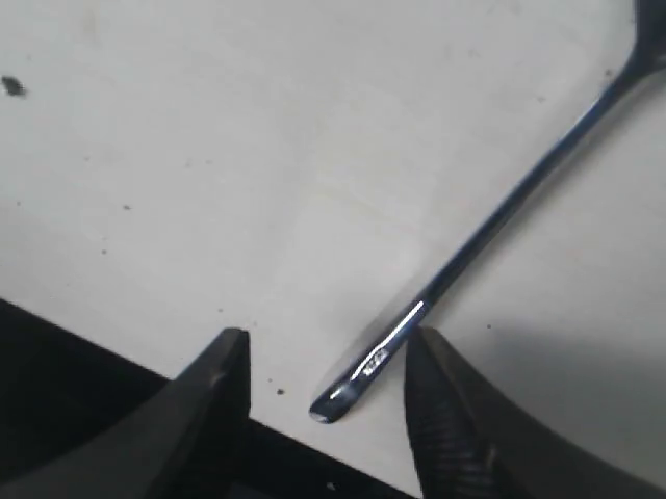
**Question:** How far do you reckon the spoon handle at 458,265 is from the table at 261,125, in inches? Answer in JSON.
**Answer:** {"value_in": 2.4}

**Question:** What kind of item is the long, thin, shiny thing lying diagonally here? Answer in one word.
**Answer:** Utensil

**Question:** What's the 3D distance the surface at 640,75 to the surface at 420,394, in inches? Answer in JSON.
**Answer:** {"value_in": 3.0}

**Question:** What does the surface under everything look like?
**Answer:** A pale, flat surface with dark specks

**Question:** Give me the direct distance from the surface at 159,141 to the surface at 391,200. [inches] Answer in JSON.
**Answer:** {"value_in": 2.5}

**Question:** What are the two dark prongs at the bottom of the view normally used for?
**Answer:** Gripping and picking up objects

